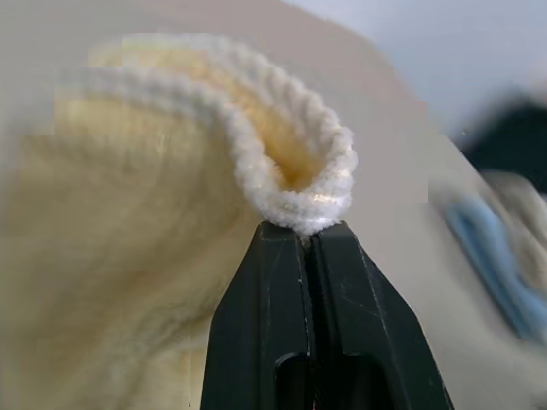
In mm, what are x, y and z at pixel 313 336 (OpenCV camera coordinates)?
(6, 20, 64)

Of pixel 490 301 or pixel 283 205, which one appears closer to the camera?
pixel 283 205

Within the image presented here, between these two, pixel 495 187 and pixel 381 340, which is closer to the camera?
pixel 381 340

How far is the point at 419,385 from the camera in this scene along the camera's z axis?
0.059 m

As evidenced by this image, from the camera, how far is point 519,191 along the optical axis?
46.5 cm

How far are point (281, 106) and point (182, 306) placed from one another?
0.053 m

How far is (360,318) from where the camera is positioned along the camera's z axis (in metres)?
0.065

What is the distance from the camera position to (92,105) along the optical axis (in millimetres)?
116

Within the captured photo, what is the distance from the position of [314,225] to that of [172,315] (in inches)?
1.59

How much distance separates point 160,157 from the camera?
0.116 m

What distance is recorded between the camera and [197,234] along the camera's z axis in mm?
110

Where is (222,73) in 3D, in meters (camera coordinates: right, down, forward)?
(-0.014, -0.036, 0.112)

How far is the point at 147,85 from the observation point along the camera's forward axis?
113mm

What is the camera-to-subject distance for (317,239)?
7.9cm

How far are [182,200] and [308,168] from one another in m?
0.038

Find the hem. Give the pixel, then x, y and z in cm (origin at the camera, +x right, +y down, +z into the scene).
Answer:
[334,156], at (1.3, -1.1, 9.2)

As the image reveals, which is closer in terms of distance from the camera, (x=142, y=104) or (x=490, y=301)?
(x=142, y=104)

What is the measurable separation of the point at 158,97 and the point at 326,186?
0.056 m
